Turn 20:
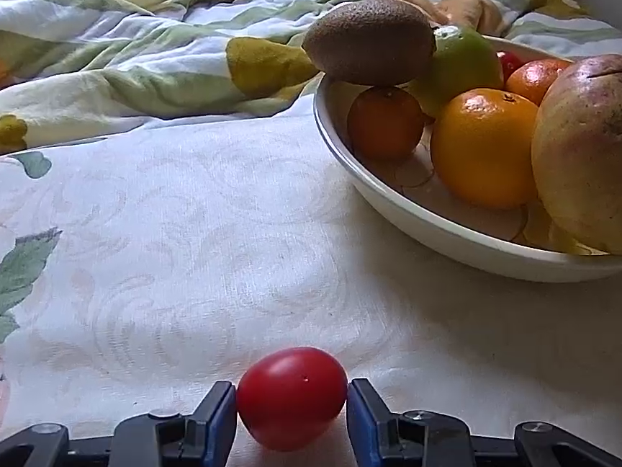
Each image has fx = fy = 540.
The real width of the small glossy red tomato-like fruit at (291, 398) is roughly 32mm.
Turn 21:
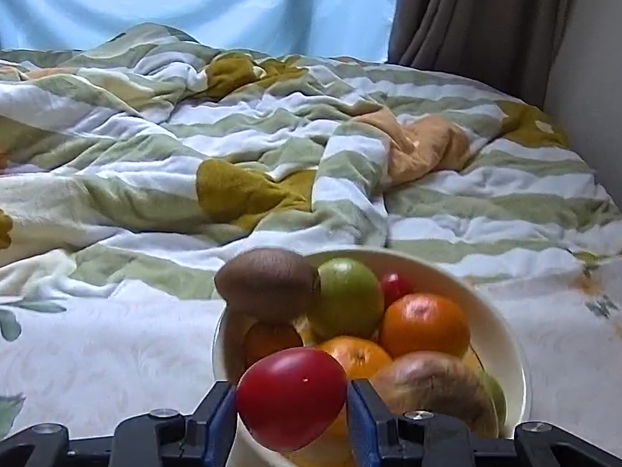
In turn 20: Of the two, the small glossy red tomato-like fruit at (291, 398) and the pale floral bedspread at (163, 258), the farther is the pale floral bedspread.
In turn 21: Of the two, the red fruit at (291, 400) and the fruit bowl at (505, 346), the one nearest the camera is the red fruit.
